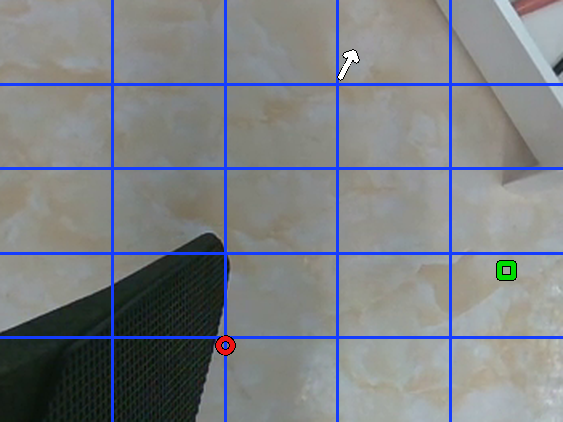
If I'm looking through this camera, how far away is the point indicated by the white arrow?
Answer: It's roughly 34.7 centimetres from the lens.
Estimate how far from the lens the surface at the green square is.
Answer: Looks like 34.2 centimetres.
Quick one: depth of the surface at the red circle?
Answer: Somewhere near 33.9 centimetres.
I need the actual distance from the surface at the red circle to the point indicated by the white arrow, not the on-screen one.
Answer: Best guess: 15.5 centimetres.
